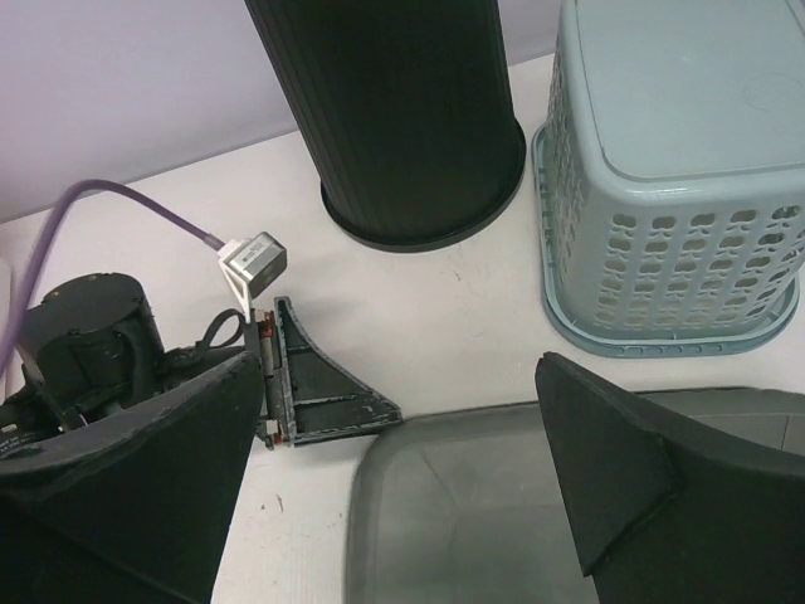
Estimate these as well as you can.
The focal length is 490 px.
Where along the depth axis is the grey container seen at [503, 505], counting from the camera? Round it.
15 inches.
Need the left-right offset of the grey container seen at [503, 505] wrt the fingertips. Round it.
3 inches to the right.
